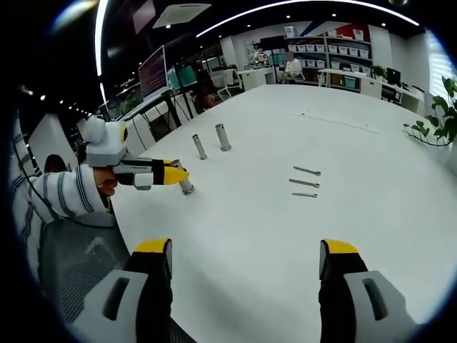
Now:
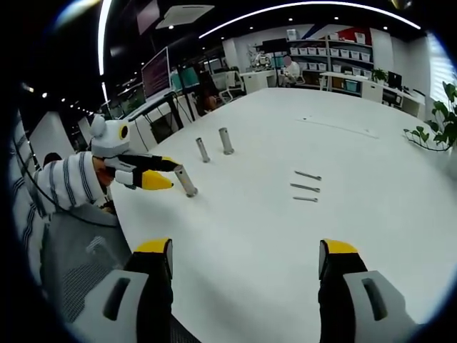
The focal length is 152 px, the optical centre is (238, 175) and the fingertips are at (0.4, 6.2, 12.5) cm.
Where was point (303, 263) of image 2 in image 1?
[302, 260]
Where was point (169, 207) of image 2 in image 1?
[166, 205]
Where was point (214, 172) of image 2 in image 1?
[211, 169]
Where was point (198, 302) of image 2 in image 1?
[195, 301]
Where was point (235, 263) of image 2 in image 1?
[233, 261]
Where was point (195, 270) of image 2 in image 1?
[192, 269]
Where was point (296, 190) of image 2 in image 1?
[295, 186]
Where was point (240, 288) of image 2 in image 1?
[238, 286]
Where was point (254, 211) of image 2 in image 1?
[252, 207]
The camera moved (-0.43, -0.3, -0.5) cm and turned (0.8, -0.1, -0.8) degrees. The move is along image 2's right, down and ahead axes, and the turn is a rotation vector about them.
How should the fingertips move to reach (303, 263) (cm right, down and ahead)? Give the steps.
Same point in image 1: (302, 260)
Lens distortion: too large to triangulate
Depth ~ 15.1 cm
Right of the camera ~ 7.9 cm
Down from the camera ~ 10.8 cm
From the fingertips = (right, down, depth) - fingertips = (7.9, 10.8, 15.1) - (0.4, 6.2, 12.5) = (7.5, 4.6, 2.6) cm
Between the fingers? no
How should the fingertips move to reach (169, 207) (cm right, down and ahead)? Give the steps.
Same point in image 1: (166, 205)
Lens distortion: small
With the camera's turn undone = (166, 205) rotated by (-0.8, 0.1, 0.8) degrees = (166, 206)
Disparity in x = 166 - 169 = -3 px, too small to triangulate
Depth ~ 27.3 cm
Right of the camera ~ -13.6 cm
Down from the camera ~ 6.4 cm
From the fingertips = (right, down, depth) - fingertips = (-13.6, 6.4, 27.3) - (0.4, 6.2, 12.5) = (-14.0, 0.2, 14.8) cm
Between the fingers? no
